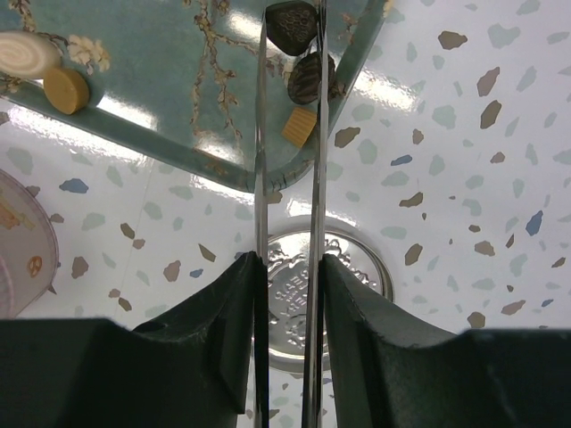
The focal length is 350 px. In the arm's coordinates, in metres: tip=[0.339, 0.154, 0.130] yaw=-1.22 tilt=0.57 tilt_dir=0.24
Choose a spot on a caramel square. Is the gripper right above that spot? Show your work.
Caramel square: pixel (300, 127)
Where the gripper would land: (280, 194)
Gap right in the image ~ 0.013 m
Gap up in the image ~ 0.050 m
Image right, in the arm's axes = (cos(yaw), sin(yaw)) = (cos(-1.22), sin(-1.22)) = (0.344, -0.939)
Image up, in the arm's axes = (-sin(yaw), cos(yaw)) = (0.939, 0.344)
Move = gap right * image right + gap up * image up = 0.013 * (0.344, -0.939) + 0.050 * (0.939, 0.344) = (0.051, 0.005) m
Target = tip + move = (0.339, 0.154) + (0.051, 0.005) = (0.390, 0.159) m
Length of the move = sqrt(0.051**2 + 0.005**2) = 0.051 m
Lined up (within 0.02 m)? 0.051 >= 0.02, so no
